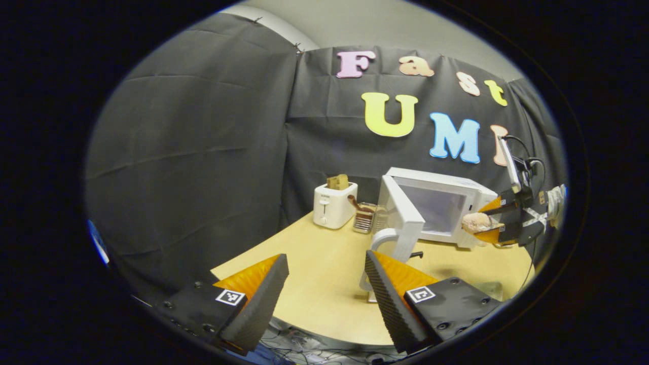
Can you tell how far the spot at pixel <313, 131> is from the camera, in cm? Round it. Close to 99 centimeters.
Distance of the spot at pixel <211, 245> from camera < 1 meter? yep
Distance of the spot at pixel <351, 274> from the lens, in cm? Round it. Close to 39 centimeters.
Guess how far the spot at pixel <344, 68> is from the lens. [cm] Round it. About 87 centimeters.
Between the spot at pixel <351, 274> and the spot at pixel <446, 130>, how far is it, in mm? About 1022 millimeters.
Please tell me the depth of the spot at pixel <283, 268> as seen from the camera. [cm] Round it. The depth is 12 centimeters.
